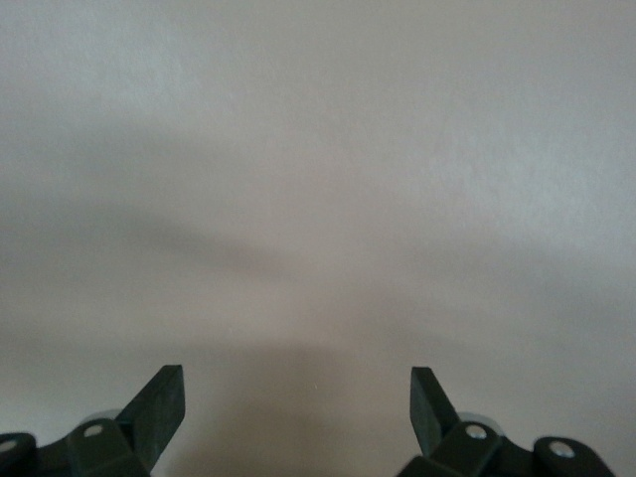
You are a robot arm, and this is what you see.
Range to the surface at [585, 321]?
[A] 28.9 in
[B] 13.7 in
[B] 13.7 in
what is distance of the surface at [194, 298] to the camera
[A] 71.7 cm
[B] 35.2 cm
[B] 35.2 cm
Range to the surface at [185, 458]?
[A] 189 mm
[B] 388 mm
[B] 388 mm
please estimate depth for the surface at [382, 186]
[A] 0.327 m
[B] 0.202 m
[A] 0.327 m
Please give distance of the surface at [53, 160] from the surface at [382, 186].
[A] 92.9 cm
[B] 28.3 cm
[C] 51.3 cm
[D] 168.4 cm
[B] 28.3 cm
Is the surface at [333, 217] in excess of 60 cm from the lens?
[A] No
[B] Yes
[A] No
